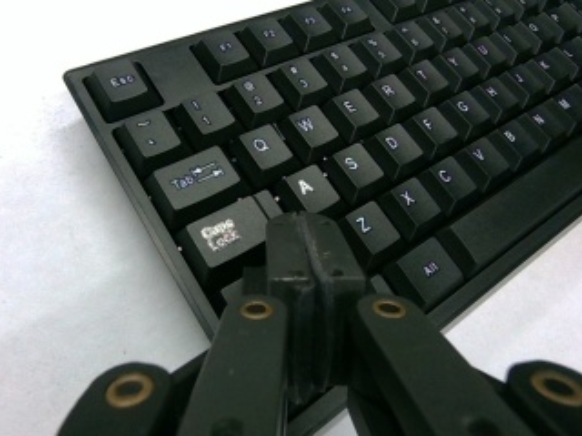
The distance between the lens and pixel (x=350, y=28) is 15.6 cm.
Along the camera's viewing axis, pixel (x=557, y=242) is 16.1 cm out.
Pixel (x=110, y=84) lies at roughly 11.8 cm from the camera.
The z-distance from the camera to pixel (x=277, y=89) is 13.8 cm.
Measured in 3D, the distance from pixel (x=82, y=257) to pixel (x=466, y=109) is 14.2 cm.
The straight-line distance between pixel (x=48, y=346) and pixel (x=110, y=84) is 7.8 cm.
The depth of pixel (x=82, y=257) is 11.4 cm.
